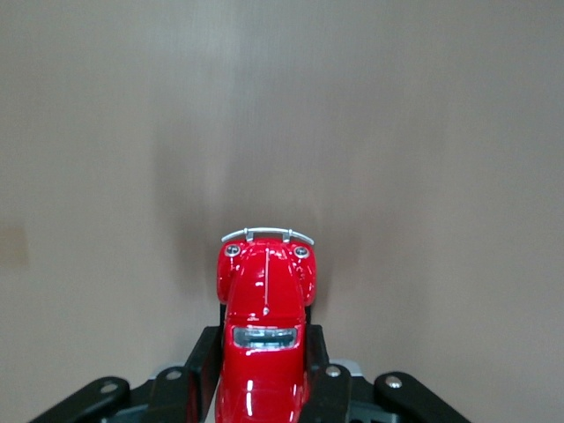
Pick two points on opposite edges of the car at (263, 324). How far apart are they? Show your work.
Physical size ≈ 3.2 cm
Edges: (223, 324), (305, 325)
Size in the image = √((305 - 223)² + (325 - 324)²) = 82 px
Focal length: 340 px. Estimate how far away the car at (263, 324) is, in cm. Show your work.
Distance from the camera = focal length · physical size / size in the image = 340 · 3.2 / 82 = 13.3 cm
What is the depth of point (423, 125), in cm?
16.4
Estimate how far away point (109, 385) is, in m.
0.108
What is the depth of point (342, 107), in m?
0.161
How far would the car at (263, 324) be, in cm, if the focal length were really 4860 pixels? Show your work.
Distance from the camera = focal length · physical size / size in the image = 4860 · 3.2 / 82 = 189.7 cm
